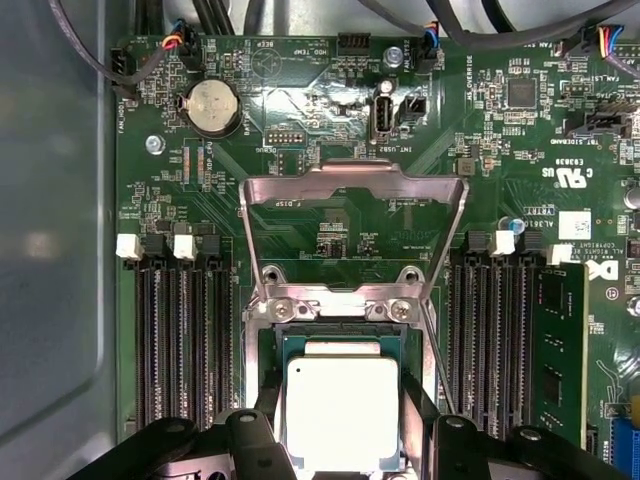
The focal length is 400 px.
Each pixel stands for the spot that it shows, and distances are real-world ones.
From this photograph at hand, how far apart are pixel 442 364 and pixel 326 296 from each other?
0.177ft

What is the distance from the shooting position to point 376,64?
15.7 cm

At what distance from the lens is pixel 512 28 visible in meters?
0.160

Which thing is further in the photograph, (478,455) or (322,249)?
(322,249)

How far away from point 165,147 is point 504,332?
0.153 meters

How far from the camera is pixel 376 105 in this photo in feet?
0.485

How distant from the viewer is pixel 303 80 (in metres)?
0.157

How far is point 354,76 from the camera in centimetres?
15.7

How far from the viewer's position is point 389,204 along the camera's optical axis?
15.8cm

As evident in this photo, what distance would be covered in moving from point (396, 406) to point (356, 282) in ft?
0.159

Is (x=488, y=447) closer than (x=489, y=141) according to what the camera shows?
Yes

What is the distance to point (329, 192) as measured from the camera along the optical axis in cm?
15.6

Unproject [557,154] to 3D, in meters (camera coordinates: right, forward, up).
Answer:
(0.096, 0.158, 0.038)

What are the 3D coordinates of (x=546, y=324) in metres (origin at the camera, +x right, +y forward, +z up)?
(0.085, 0.146, -0.029)

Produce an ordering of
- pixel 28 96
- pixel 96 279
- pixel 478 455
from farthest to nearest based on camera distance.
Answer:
pixel 96 279 > pixel 28 96 > pixel 478 455

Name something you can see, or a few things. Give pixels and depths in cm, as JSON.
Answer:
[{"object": "green board", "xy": [330, 120], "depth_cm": 15.8}, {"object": "green memory module", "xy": [559, 350], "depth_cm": 13.9}, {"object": "round coin battery", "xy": [211, 106], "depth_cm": 15.2}]

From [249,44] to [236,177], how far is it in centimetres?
5.3

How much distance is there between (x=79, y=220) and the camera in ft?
0.452
